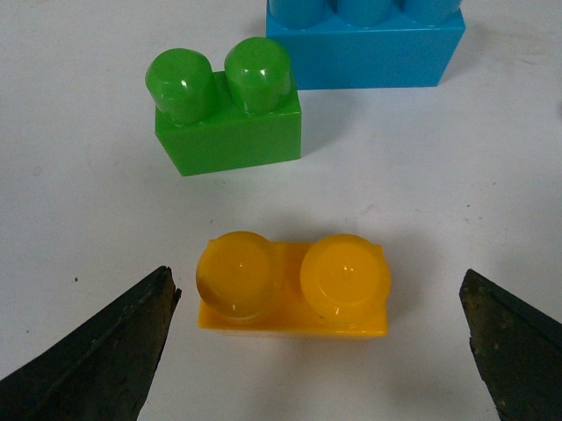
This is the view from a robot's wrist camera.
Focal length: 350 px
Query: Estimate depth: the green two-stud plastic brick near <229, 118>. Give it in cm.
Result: Somewhere near 14.5cm.
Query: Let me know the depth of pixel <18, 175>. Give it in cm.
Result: Approximately 18.7cm.
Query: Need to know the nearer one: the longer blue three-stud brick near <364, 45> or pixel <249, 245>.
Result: Should be pixel <249, 245>.
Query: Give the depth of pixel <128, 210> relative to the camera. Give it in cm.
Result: The camera is 17.5cm from pixel <128, 210>.
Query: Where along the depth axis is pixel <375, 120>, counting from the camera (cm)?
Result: It's about 19.4cm away.
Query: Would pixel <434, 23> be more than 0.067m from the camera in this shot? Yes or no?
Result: Yes.
